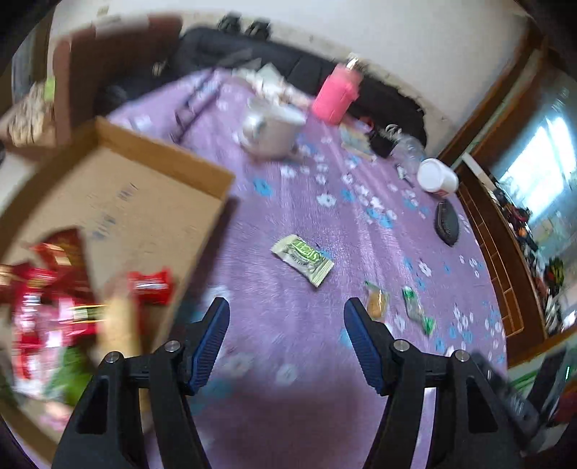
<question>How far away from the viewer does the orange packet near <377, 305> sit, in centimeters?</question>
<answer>The estimated depth of the orange packet near <377, 305> from the camera is 21.1 centimeters.</answer>
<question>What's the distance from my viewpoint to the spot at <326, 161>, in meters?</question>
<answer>In camera coordinates, the spot at <326, 161> has a depth of 0.354 meters.</answer>
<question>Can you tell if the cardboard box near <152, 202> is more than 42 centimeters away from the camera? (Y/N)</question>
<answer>N</answer>
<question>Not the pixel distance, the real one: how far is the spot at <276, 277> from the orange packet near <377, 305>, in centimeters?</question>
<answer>The vector from the spot at <276, 277> to the orange packet near <377, 305> has a length of 10.9 centimeters.</answer>
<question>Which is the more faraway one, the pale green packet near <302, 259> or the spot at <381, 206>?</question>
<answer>Comparing how far the pale green packet near <302, 259> and the spot at <381, 206> are from the camera, the farther is the spot at <381, 206>.</answer>
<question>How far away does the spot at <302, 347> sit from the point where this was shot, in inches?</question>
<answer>Along the camera's viewing axis, the spot at <302, 347> is 6.8 inches out.</answer>
